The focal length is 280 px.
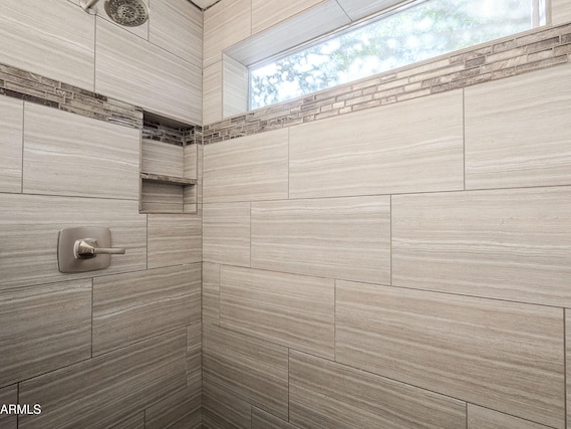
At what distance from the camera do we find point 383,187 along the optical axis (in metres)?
0.92

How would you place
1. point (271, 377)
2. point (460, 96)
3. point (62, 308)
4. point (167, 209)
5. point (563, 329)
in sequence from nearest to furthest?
point (563, 329), point (460, 96), point (62, 308), point (271, 377), point (167, 209)

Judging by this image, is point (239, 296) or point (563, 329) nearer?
point (563, 329)

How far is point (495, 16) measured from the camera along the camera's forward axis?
34.8 inches

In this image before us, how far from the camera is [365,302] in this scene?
3.13ft

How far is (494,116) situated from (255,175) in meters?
0.87

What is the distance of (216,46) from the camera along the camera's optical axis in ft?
4.70

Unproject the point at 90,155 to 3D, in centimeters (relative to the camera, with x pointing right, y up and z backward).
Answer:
(-73, 22, -107)

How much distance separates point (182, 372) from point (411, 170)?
1.36 meters

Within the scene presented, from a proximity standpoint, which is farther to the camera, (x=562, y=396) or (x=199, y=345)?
(x=199, y=345)

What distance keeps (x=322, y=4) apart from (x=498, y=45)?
649mm

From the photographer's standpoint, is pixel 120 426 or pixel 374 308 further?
pixel 120 426

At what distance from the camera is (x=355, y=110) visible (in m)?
1.00

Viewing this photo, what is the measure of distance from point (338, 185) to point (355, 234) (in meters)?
0.19

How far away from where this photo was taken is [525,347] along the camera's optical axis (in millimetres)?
714

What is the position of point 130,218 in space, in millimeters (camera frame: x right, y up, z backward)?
(-640, -16, -1176)

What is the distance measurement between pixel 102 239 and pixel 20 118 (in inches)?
18.2

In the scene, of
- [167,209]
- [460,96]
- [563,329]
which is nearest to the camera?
[563,329]

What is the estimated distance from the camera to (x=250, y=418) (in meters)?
1.25

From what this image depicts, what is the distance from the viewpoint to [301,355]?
110 centimetres

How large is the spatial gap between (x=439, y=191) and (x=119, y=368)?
1.35 m

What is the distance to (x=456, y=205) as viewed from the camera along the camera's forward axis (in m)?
0.80

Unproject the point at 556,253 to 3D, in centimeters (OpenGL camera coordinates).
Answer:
(67, -10, -68)
